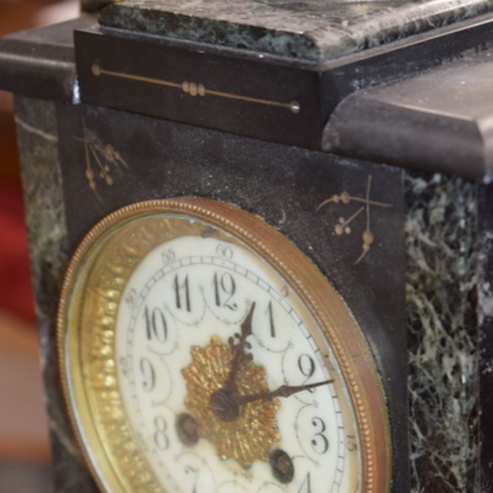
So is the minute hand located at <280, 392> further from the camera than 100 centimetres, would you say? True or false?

false

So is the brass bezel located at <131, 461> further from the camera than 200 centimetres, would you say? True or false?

false

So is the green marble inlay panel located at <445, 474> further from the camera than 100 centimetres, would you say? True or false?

false

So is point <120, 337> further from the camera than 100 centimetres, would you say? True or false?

false

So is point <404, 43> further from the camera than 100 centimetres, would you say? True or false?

false

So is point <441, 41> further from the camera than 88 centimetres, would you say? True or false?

false

